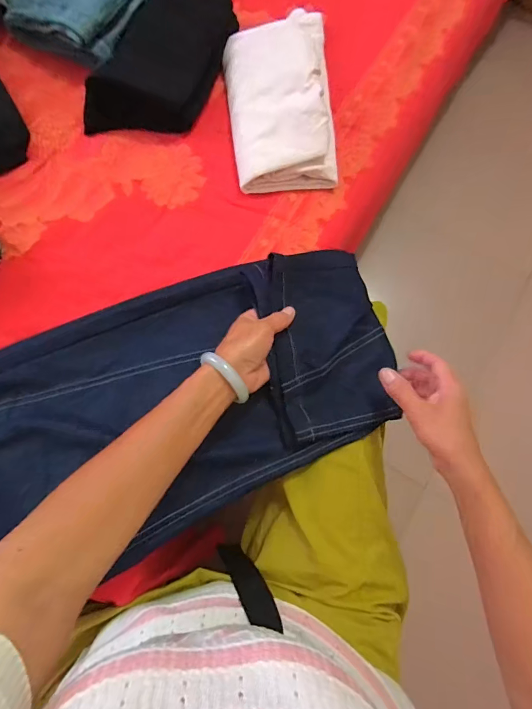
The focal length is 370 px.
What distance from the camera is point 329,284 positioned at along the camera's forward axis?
1.482 feet

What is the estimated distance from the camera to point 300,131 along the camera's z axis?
477 millimetres

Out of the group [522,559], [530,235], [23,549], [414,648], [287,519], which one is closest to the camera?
[23,549]

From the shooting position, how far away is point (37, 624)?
25.2cm

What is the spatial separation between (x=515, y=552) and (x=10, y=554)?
1.291 ft

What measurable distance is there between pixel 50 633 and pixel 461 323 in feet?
3.54

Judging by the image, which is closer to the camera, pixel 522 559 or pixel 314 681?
pixel 314 681

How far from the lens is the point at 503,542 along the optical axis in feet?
1.05

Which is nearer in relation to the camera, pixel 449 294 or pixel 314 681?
pixel 314 681

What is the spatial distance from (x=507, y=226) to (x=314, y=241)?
2.586 ft

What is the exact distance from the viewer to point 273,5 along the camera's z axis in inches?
25.01

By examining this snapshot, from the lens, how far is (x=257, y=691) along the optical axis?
0.697 feet

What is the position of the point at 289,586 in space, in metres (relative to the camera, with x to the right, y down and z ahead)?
(0.026, 0.259, 0.411)

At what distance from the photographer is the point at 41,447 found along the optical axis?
423 mm

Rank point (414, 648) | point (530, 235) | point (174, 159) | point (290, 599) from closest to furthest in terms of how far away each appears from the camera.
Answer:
point (290, 599) → point (174, 159) → point (414, 648) → point (530, 235)

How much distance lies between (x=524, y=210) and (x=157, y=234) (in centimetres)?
97.3

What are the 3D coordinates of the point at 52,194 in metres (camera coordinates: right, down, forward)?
(-0.300, -0.225, 0.531)

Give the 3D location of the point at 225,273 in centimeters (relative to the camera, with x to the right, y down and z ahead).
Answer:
(-4.9, -9.8, 45.7)

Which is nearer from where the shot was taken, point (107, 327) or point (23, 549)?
point (23, 549)

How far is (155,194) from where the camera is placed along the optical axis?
1.717ft

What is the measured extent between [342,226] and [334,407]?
25.2cm

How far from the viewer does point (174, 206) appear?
1.710 ft

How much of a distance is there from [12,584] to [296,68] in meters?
0.61
